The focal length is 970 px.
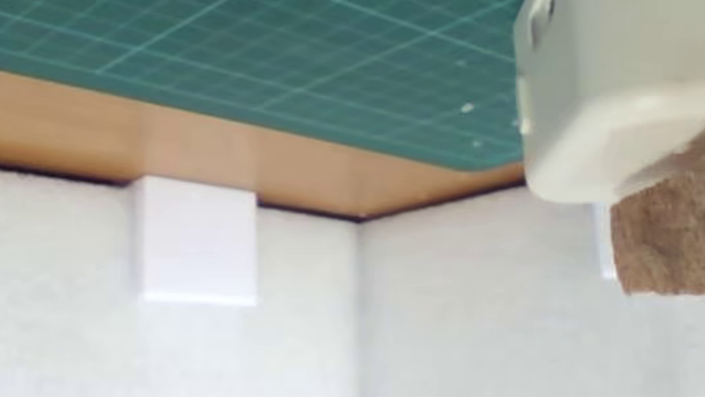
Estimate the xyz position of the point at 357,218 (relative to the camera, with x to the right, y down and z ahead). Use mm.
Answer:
(4, 13, 633)

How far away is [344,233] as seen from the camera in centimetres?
62.8

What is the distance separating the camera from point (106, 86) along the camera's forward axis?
14.84 inches

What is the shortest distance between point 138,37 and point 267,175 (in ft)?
0.659

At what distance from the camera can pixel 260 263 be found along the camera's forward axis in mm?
578

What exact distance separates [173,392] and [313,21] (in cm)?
27.3

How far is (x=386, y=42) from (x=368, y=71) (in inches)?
1.10

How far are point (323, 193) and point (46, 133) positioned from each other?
0.584 feet

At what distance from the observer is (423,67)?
0.369m

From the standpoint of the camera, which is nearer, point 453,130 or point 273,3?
point 273,3

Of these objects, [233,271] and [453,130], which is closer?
[453,130]

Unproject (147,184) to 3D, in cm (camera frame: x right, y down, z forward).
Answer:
(-11.0, -0.7, 51.9)

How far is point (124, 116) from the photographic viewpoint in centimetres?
42.1

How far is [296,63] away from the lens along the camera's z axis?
0.362m

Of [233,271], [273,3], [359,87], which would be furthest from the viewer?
[233,271]

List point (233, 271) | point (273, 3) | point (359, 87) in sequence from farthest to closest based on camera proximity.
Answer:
point (233, 271)
point (359, 87)
point (273, 3)

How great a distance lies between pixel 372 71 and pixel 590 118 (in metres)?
0.133

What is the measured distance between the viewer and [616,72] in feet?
0.792

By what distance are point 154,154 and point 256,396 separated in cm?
16.5

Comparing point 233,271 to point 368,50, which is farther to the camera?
point 233,271

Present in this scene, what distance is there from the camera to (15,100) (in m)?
0.398

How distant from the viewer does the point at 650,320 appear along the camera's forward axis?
48.5 centimetres

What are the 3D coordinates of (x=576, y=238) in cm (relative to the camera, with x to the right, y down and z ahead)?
(11.9, 2.1, 52.1)
